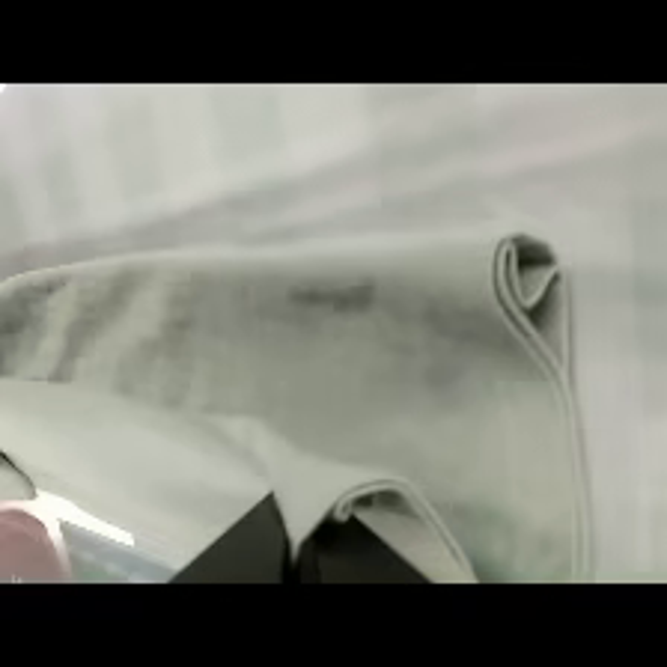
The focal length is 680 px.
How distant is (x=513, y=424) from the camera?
21.6 centimetres

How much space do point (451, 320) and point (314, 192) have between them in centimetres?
7.2

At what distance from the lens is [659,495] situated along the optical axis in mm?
189

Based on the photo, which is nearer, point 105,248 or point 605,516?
point 605,516

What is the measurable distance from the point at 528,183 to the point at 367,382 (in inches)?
3.65

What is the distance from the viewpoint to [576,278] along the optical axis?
0.189 m

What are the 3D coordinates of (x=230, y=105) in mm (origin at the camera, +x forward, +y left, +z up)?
(269, 23, 105)

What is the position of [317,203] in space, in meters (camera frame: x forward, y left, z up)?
(0.250, -0.010, 0.061)

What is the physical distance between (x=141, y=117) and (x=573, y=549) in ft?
0.828

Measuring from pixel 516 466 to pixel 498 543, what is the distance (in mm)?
26

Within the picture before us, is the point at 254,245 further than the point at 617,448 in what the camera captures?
Yes

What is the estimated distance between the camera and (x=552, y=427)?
207mm

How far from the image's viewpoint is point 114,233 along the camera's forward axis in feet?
1.161

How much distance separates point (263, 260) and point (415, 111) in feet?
0.280

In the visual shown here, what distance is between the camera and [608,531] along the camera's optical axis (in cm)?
20.2

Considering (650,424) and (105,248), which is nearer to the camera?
(650,424)

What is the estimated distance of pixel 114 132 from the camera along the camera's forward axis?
33.1cm

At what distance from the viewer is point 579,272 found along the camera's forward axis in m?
0.188

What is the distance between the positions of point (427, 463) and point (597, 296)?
0.081 m

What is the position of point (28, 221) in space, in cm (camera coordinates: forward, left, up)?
(42.2, 16.1, 9.2)

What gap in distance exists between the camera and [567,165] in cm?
18.3
